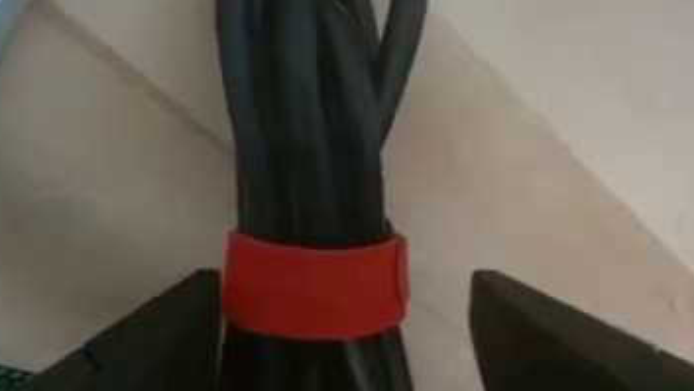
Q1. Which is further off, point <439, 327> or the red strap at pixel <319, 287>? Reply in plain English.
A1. The more distant is point <439, 327>.

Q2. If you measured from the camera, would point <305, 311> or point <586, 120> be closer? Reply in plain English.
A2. Point <305, 311> is closer to the camera.

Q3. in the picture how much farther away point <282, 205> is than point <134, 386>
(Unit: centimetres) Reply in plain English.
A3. By about 3.4 centimeters.

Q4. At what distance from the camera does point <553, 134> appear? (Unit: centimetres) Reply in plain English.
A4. Looks like 13.5 centimeters.

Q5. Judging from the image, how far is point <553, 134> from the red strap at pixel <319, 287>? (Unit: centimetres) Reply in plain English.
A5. roughly 6.8 centimeters

